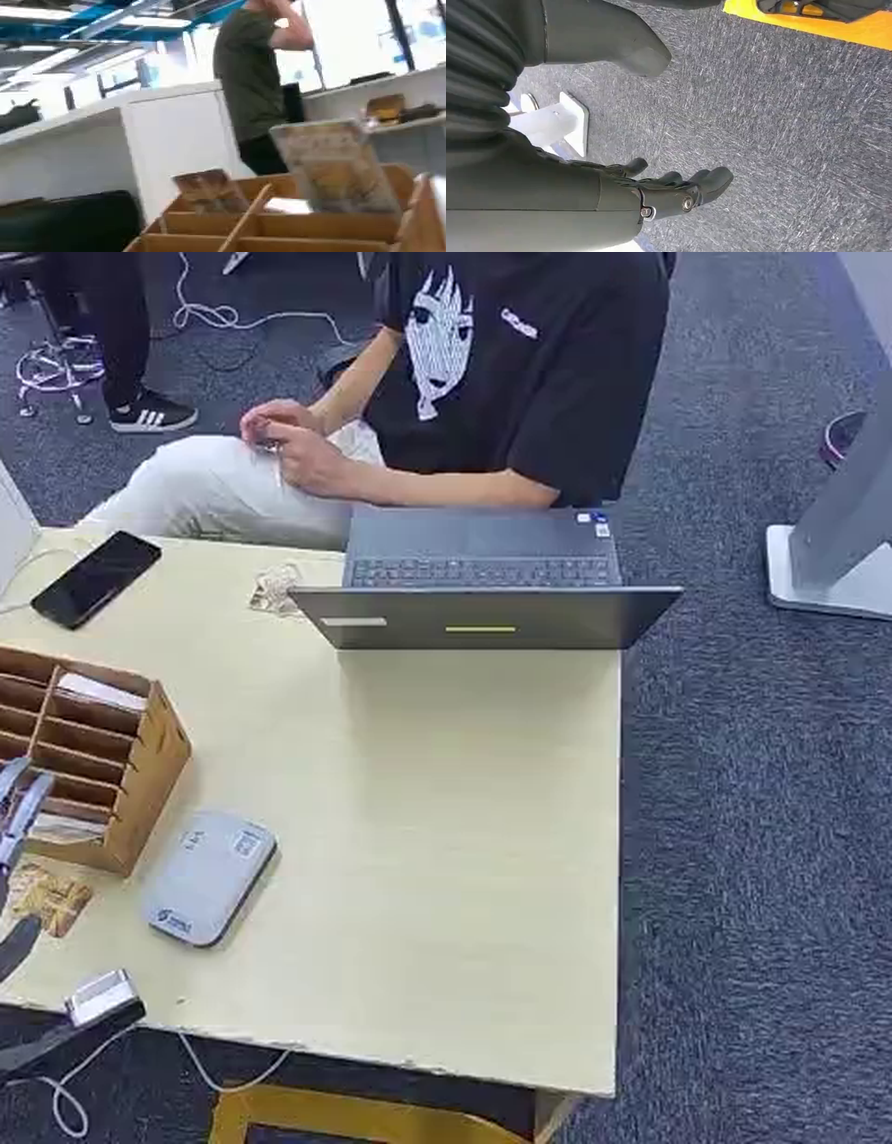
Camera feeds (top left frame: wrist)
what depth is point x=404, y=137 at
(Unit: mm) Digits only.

2571

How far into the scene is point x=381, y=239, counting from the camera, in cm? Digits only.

28.3

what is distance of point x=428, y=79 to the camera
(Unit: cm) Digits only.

255.9

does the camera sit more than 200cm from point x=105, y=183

No.

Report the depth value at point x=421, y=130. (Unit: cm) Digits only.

252.6

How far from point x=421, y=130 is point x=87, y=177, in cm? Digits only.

202.5

